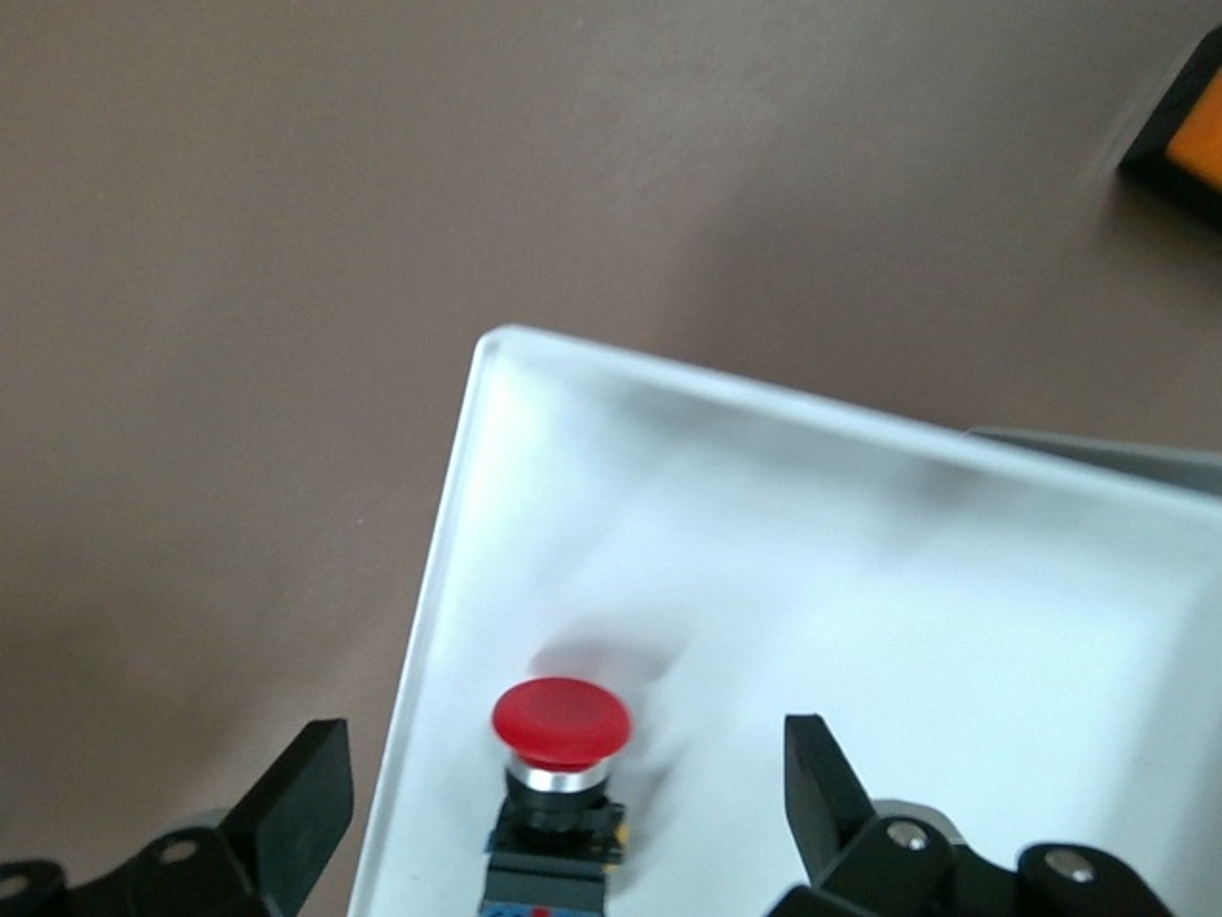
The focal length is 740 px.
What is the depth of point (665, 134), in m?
0.342
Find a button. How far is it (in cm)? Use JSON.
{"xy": [562, 723], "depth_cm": 20.2}
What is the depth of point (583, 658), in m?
0.222
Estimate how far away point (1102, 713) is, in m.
0.221
